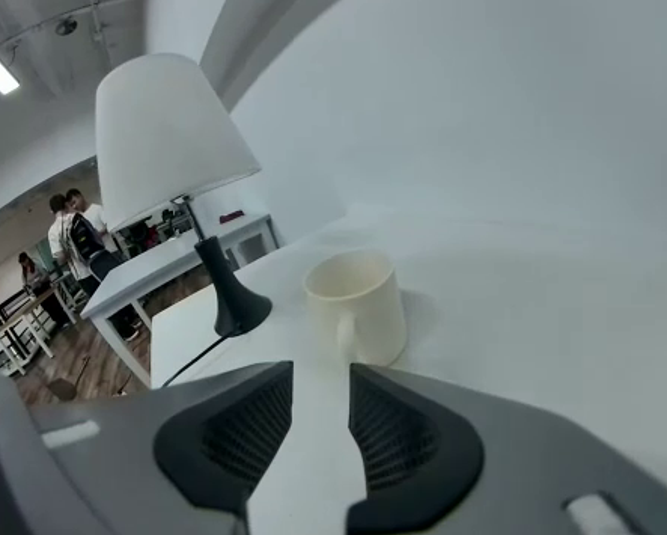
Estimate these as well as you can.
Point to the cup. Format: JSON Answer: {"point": [357, 309]}
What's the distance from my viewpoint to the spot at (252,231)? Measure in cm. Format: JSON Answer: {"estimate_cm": 108.6}
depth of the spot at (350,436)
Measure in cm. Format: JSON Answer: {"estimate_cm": 15.2}
